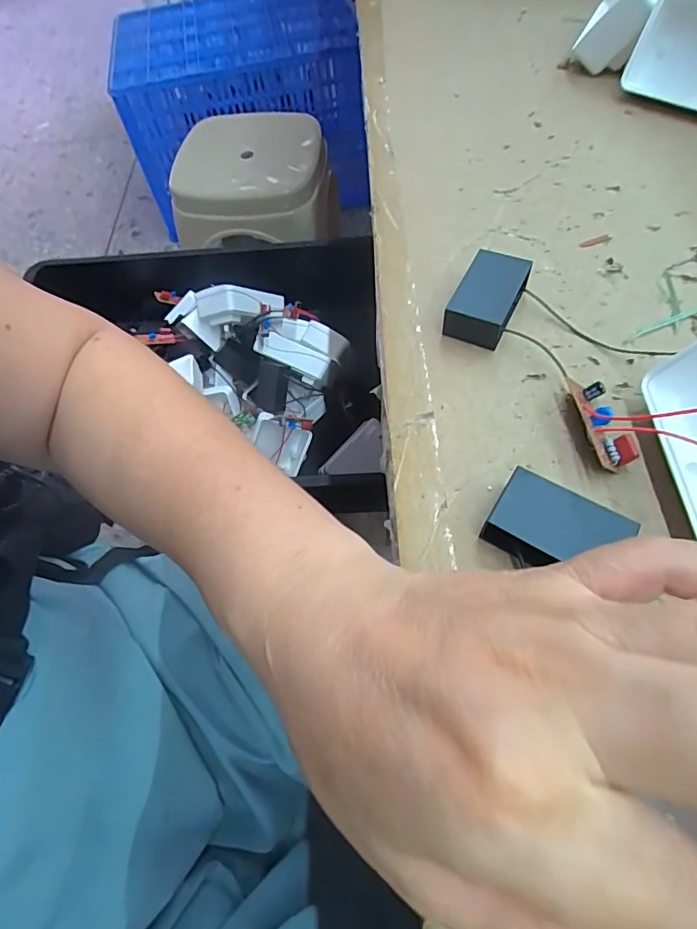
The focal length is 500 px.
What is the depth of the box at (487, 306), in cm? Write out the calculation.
Opposite edges: (506, 254), (463, 341)
Physical size: about 4.9 cm
Size in the image = sqrt((506 - 463)^2 + (341 - 254)^2) = 97 px
Distance = focal length * physical size / size in the image = 500 * 4.9 / 97 = 25.3 cm
